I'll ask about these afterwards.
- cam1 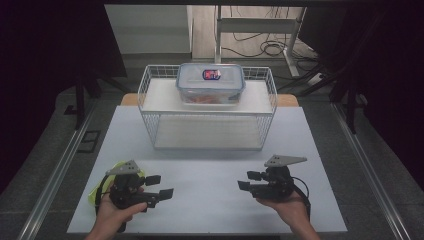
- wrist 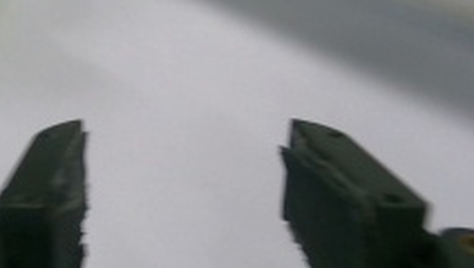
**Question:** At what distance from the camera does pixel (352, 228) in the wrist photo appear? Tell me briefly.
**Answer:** Depth: 7.6 cm.

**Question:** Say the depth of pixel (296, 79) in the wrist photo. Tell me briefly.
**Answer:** 26.8 cm or so.

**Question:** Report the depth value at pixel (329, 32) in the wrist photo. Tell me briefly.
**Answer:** 28.2 cm, roughly.

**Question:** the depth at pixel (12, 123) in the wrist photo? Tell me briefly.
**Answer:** Looks like 28.2 cm.

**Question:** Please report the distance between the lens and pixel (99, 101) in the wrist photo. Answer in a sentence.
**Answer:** It's about 28.1 cm away.

